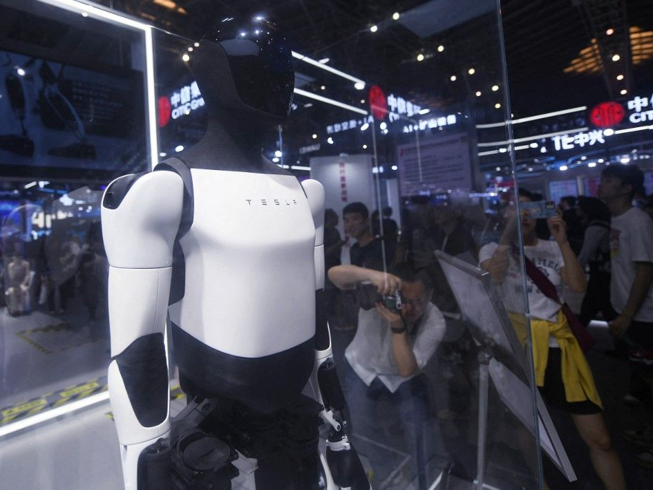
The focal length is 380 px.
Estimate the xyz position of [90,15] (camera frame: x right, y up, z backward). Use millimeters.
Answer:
(-916, 893, -1514)

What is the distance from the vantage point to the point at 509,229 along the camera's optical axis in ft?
5.08

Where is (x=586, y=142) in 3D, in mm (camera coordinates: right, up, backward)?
(2631, 1041, -3789)

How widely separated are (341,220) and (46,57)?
1.46 m

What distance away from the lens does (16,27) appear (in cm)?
150

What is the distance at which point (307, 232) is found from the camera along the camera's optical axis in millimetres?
880

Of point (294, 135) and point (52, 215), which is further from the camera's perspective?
point (294, 135)

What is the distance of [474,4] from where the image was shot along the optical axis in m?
1.58

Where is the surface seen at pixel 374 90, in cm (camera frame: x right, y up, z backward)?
(28, 90, -222)

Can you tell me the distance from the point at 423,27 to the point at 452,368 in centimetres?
169

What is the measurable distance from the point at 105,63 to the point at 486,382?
197 centimetres

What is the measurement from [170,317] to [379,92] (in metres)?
1.84

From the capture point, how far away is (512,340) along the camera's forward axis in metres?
1.00

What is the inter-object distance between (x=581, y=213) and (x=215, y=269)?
13.5ft

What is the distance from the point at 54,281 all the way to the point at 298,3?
1.86 m

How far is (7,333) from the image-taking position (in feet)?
5.62

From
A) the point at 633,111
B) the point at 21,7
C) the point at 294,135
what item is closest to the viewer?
the point at 21,7

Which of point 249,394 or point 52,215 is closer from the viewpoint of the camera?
point 249,394

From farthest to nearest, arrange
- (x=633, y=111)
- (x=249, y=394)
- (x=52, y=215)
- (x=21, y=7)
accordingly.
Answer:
(x=633, y=111) > (x=52, y=215) > (x=21, y=7) > (x=249, y=394)

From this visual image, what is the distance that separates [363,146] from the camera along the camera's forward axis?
7.22ft

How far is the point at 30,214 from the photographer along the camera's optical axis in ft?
5.47

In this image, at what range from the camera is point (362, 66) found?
2208 millimetres

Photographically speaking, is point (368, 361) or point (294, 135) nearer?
point (368, 361)
